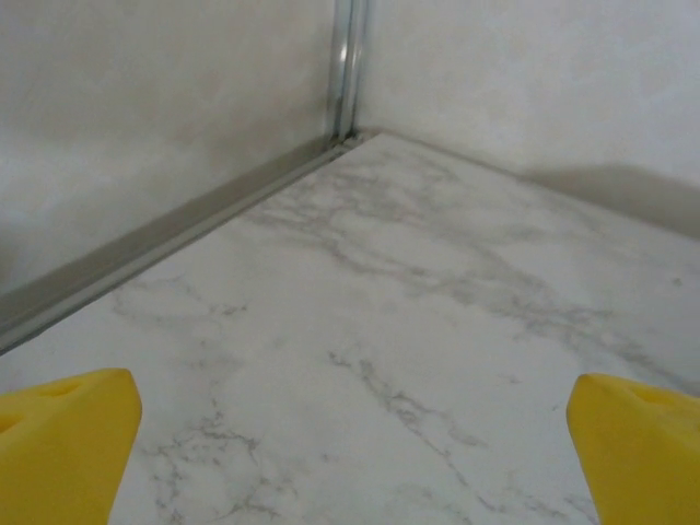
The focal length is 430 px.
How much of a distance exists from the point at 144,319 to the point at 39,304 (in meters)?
0.07

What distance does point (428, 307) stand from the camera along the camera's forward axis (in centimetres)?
29.6

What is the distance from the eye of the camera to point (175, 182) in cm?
37.9

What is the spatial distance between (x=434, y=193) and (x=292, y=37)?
211 millimetres

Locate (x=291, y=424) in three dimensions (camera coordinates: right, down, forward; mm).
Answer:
(-29, 84, 218)

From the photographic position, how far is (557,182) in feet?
1.52

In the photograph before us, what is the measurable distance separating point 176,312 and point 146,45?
0.19 metres

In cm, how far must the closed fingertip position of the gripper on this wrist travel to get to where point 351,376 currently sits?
15.4

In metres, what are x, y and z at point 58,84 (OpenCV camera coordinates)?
(-0.180, -0.109, 0.263)

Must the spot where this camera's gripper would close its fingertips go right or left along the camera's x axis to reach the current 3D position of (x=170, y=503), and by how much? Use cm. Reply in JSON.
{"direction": "left", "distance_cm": 7.8}

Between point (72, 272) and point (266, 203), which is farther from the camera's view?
point (266, 203)

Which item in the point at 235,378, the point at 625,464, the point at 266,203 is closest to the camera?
the point at 625,464

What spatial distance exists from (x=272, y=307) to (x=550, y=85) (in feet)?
1.15

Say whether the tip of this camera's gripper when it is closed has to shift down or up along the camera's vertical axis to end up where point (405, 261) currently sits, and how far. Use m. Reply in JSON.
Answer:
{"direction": "up", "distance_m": 0.029}

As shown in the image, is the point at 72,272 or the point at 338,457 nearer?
the point at 338,457

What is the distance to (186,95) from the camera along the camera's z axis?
0.35 meters

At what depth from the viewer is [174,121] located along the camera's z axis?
0.35 metres

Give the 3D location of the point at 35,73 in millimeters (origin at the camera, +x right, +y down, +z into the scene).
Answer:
(-185, -110, 250)

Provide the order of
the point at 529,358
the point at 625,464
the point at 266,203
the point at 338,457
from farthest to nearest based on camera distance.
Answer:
the point at 266,203, the point at 529,358, the point at 338,457, the point at 625,464

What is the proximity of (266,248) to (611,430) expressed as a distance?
0.28m

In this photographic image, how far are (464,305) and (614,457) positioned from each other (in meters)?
0.23

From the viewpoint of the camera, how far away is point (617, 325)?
0.993ft

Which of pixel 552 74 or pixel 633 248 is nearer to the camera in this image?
pixel 633 248

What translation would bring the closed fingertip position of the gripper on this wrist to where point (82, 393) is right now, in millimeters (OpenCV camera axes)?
(-50, -5, -17)

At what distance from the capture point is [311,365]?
0.25m

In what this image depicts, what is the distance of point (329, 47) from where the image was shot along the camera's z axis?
486 mm

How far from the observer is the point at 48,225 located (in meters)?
0.30
